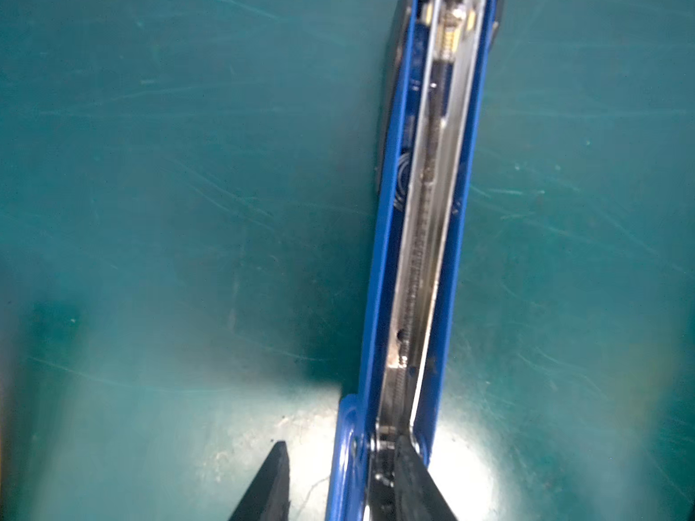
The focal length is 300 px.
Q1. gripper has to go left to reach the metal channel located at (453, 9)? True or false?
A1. False

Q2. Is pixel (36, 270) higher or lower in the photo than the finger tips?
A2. Higher

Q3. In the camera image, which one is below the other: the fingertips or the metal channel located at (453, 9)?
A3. The fingertips

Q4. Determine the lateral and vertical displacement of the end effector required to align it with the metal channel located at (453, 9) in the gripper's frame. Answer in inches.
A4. Right by 1.5 inches; up by 4.6 inches

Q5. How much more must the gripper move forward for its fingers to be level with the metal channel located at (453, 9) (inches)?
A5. 2.5 inches

